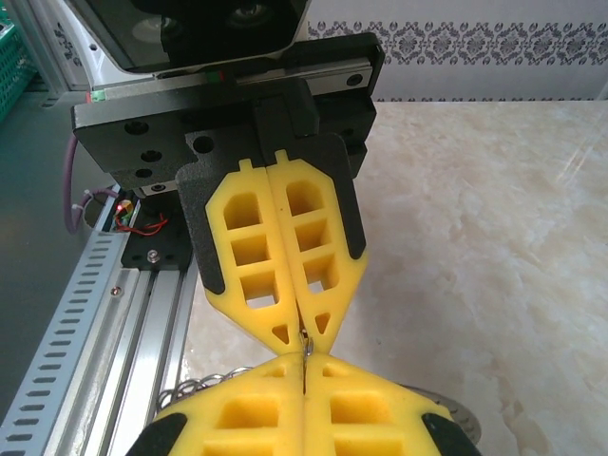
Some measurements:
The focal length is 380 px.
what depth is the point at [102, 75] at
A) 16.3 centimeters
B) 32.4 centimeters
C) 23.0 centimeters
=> B) 32.4 centimeters
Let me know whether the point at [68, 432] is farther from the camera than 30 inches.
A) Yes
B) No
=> B) No
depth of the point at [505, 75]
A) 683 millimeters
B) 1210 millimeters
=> A) 683 millimeters
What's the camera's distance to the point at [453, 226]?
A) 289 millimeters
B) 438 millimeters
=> B) 438 millimeters
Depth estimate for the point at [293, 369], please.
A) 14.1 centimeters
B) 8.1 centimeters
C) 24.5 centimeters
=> B) 8.1 centimeters
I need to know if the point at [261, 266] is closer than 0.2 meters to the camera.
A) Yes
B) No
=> A) Yes
